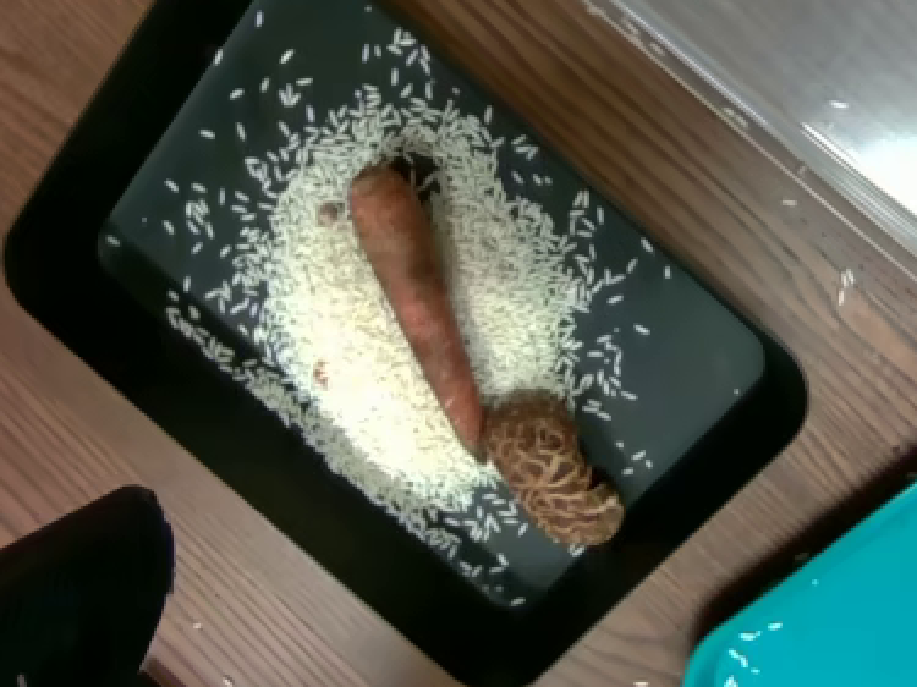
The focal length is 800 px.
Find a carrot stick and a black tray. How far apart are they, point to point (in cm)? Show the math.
Carrot stick: pixel (392, 228), depth ≈ 29.7 cm
Black tray: pixel (99, 270), depth ≈ 34.6 cm
Difference across the image ≈ 14.0 cm
Depth difference = 34.6 − 29.7 = 4.9 cm
Distance = √(difference across the image² + depth difference²) = √(14.0² + 4.9²) = 14.8 cm
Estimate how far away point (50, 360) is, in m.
0.359
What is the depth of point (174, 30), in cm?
30.4
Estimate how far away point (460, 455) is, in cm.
33.2
